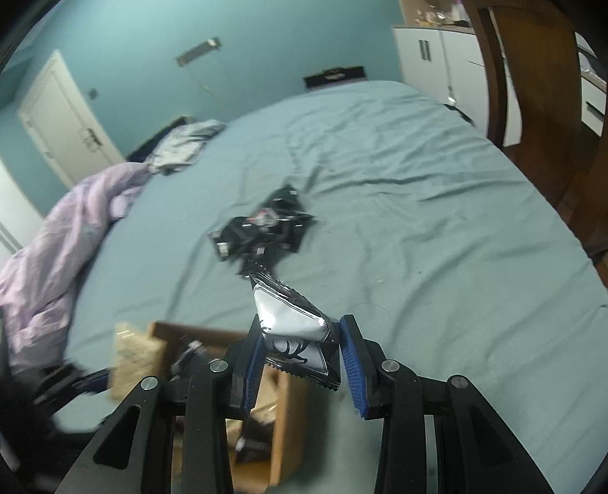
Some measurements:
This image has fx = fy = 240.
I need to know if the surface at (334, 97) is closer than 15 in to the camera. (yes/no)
no
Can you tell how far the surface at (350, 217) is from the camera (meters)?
The surface at (350, 217) sits about 0.337 m away.
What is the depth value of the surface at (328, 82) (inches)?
That's 52.9 in.
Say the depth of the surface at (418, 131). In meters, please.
Somewhere near 0.432 m.
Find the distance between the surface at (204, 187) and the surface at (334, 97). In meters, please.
It comes to 0.520 m.
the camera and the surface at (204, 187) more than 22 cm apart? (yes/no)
yes
